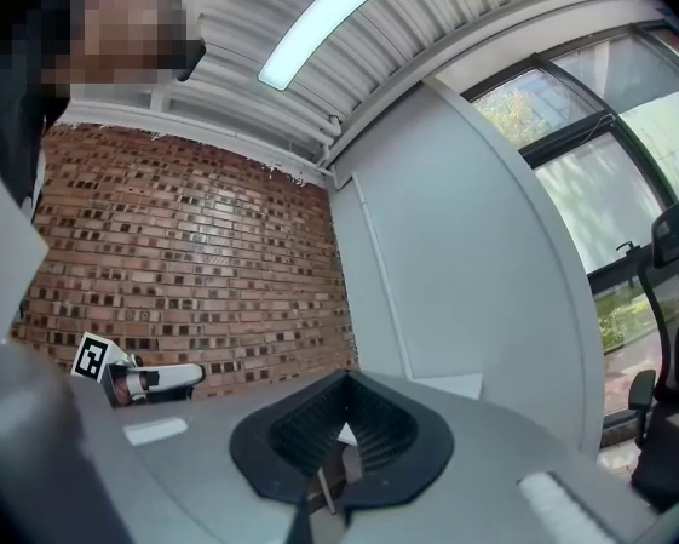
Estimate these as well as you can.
> How far does the table at x=452, y=385 lie from the point of view of this shot? In inches, please. Just the number.
25.5
> From this vantage point, how far off is pixel x=430, y=153? In inches, please. Just the number.
38.4
> which one closer to camera, pixel x=467, y=262 or pixel x=414, y=248?
pixel x=467, y=262
> What is the distance between the camera and pixel x=274, y=273? In inches, please. Just the number.
43.1
> What distance separates pixel x=322, y=216 from the camera? In inches, please. Just the number.
62.3
